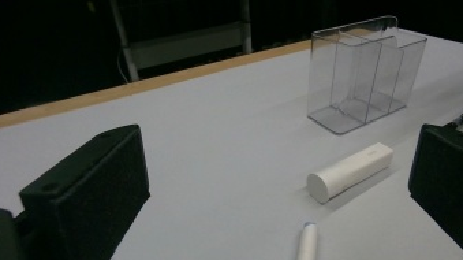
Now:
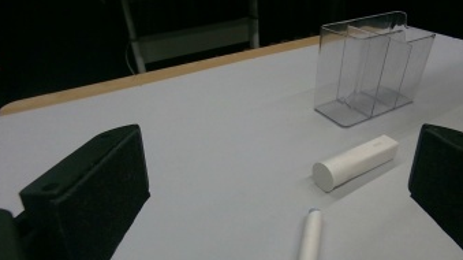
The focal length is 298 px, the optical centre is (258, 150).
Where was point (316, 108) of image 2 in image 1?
[309, 115]
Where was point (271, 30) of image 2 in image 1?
[263, 34]
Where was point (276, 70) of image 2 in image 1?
[268, 76]
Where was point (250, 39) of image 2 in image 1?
[243, 43]
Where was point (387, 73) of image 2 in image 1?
[379, 78]
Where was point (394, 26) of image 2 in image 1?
[385, 29]
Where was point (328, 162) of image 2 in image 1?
[322, 173]
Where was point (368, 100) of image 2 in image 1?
[361, 106]
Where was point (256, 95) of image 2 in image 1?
[248, 102]
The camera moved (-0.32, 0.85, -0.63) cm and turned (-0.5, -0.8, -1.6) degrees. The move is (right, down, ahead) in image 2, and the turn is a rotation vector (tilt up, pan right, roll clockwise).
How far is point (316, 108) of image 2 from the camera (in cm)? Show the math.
In image 1: (309, 115)
Lens distortion: small
With the camera's turn undone = (309, 115) rotated by (0.5, 0.8, 1.6) degrees = (314, 114)
Disparity in y = 114 - 108 = 6 px, too small to triangulate
Depth by eye ~ 37.6 cm
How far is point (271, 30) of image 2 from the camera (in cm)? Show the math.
In image 1: (263, 34)
Lens distortion: small
With the camera's turn undone = (263, 34) rotated by (0.5, 0.8, 1.6) degrees = (270, 31)
Disparity in x = 270 - 271 = -1 px, too small to triangulate
Depth by eye ~ 256.5 cm
